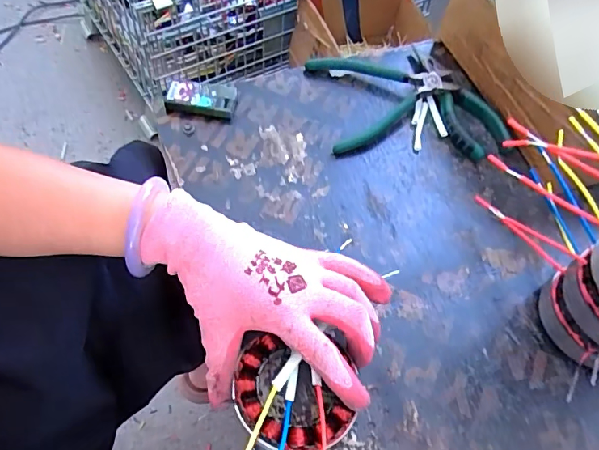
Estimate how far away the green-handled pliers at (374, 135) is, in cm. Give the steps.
Edges: (304, 64), (447, 135)
Real size across the line of sight ≈ 16.4 cm
Size in the image = √((447 − 304)² + (135 − 64)²) = 160 px
Focal length ≈ 470 px
Distance = focal length × real size ÷ size in the image = 470 × 16.4 ÷ 160 = 48.2 cm
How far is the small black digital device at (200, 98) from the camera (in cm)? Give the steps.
Edges: (164, 93), (236, 104)
Real size across the line of sight ≈ 7.4 cm
Size in the image = √((236 − 164)² + (104 − 93)²) = 73 px
Distance = focal length × real size ÷ size in the image = 470 × 7.4 ÷ 73 = 47.6 cm
